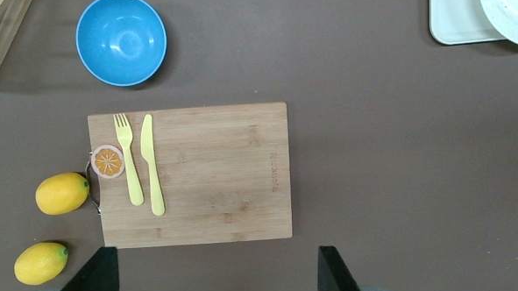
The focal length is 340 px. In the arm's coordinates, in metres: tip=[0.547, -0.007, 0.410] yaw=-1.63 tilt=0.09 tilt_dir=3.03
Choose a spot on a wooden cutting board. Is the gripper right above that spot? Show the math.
Wooden cutting board: pixel (223, 160)
Spot straight below the gripper: (235, 120)
Error right in the picture: about -0.022 m
Error up in the picture: about -0.067 m
Picture right, in the arm's axes = (cos(yaw), sin(yaw)) = (cos(-1.63), sin(-1.63)) = (-0.059, -0.998)
Picture up, in the arm's axes = (-sin(yaw), cos(yaw)) = (0.998, -0.059)
Move = error right * picture right + error up * picture up = -0.022 * (-0.059, -0.998) + (-0.067) * (0.998, -0.059) = (-0.066, 0.026) m
Target = tip + move = (0.547, -0.007) + (-0.066, 0.026) = (0.481, 0.019) m
Length of the move = sqrt((-0.066)^2 + 0.026^2) = 0.071 m
Lined up (within 0.02 m)? 0.071 >= 0.02, so no
